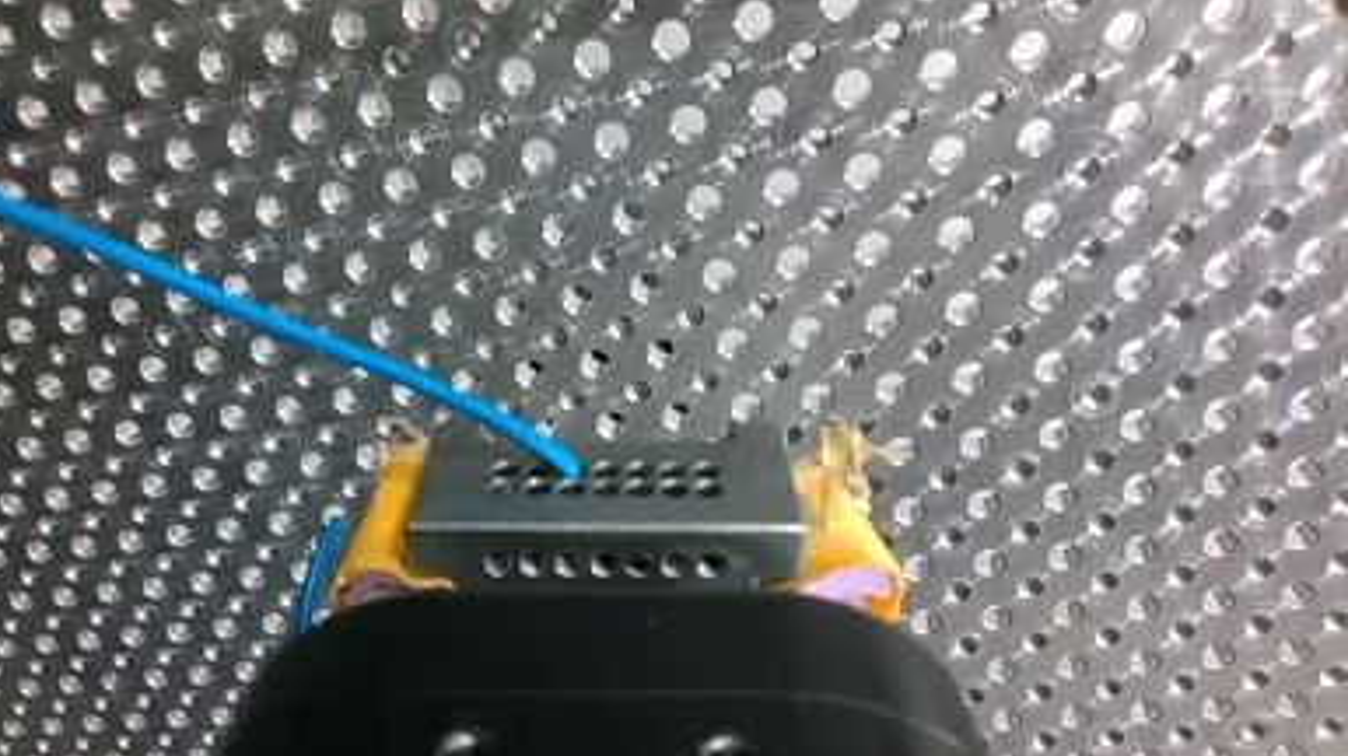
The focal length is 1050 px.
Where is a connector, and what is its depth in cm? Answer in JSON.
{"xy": [593, 551], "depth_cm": 11.7}
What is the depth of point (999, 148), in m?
0.25
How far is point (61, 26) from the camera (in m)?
0.28
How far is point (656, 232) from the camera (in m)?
0.28
